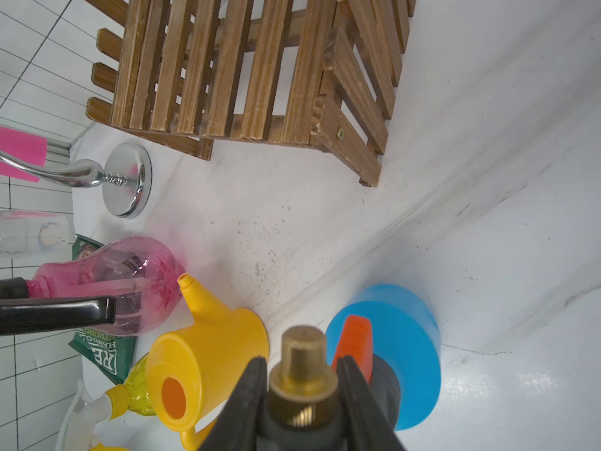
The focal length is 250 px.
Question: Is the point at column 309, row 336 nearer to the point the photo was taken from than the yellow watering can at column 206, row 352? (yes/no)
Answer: yes

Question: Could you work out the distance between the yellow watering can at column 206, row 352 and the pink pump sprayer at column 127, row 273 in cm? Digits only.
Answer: 19.9

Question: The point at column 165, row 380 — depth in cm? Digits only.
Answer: 27.6

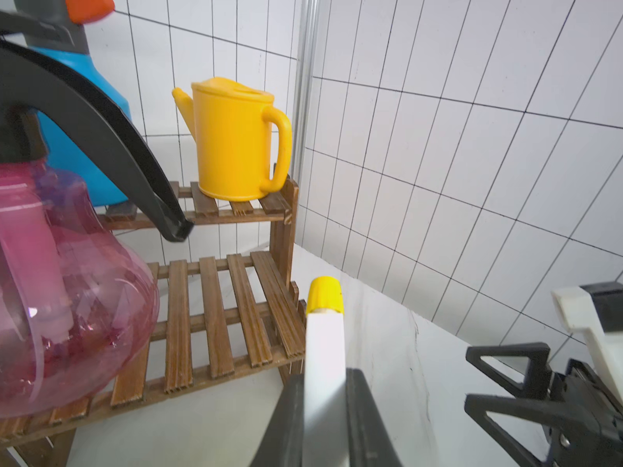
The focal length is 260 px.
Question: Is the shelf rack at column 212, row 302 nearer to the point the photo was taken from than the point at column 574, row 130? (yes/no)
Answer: yes

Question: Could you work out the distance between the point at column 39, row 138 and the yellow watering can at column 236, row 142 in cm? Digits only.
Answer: 16.0

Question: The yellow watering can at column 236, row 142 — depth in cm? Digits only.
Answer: 29.4

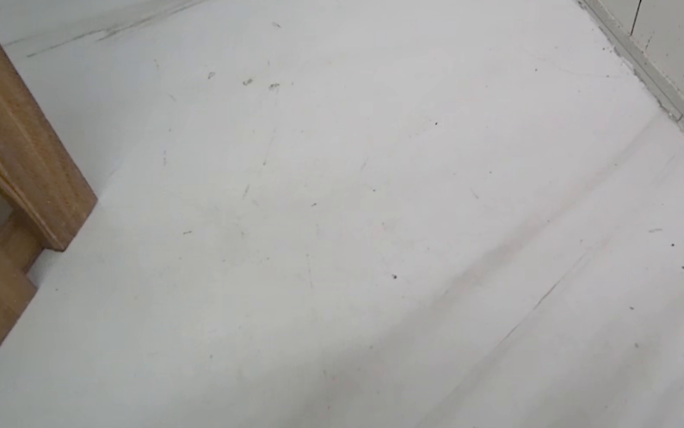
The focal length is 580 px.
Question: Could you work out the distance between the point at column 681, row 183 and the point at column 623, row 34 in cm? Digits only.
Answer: 16.6

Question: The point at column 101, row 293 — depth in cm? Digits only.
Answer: 23.3

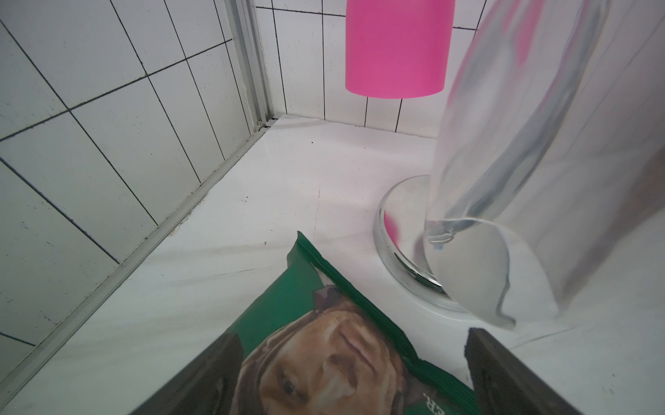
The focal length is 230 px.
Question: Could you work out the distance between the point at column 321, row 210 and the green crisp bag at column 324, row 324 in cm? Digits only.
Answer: 15.2

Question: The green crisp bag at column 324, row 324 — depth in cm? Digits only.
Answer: 13.1

